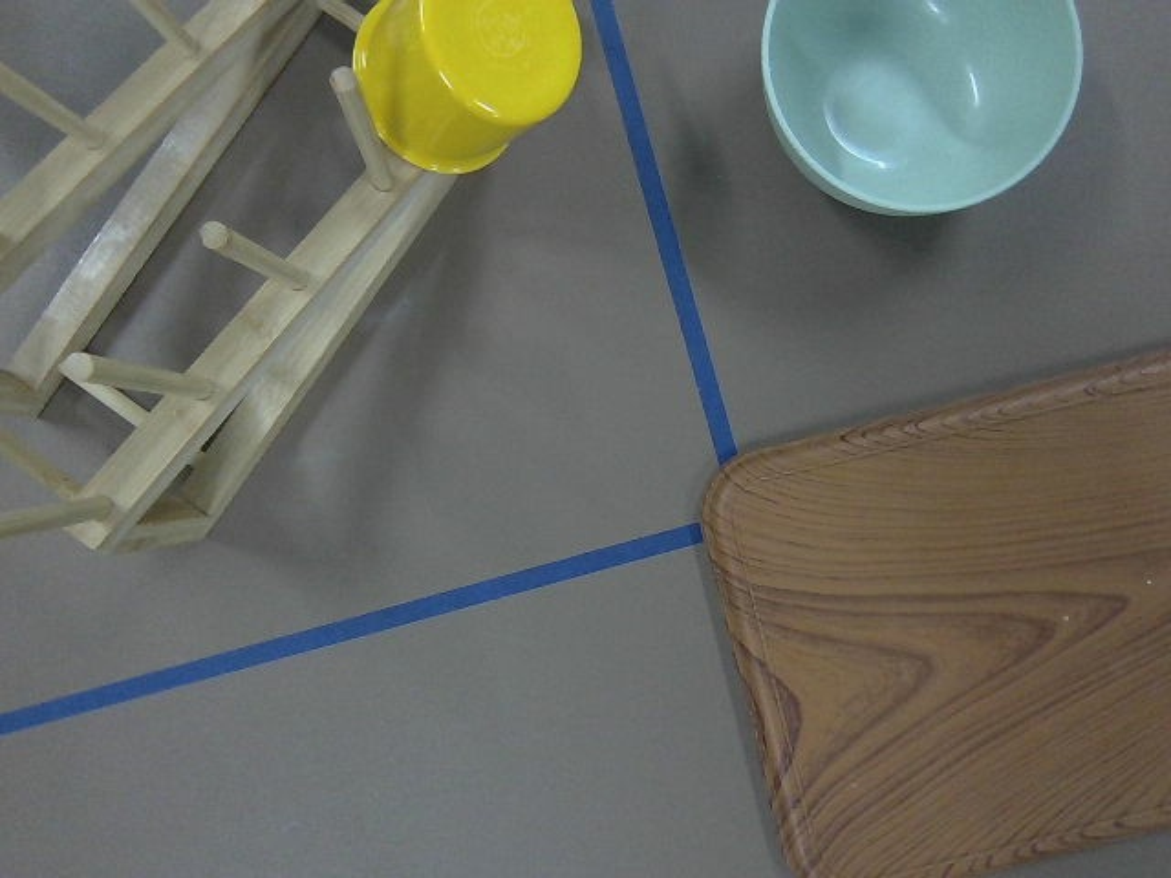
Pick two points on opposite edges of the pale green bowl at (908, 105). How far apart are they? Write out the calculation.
True size ≈ 12.7 cm
Edge pixels: (769, 107), (1073, 107)
Apparent size = 1073 − 769 = 304 px
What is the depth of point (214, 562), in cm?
41.5
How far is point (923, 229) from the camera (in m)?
0.412
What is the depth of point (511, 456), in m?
0.414
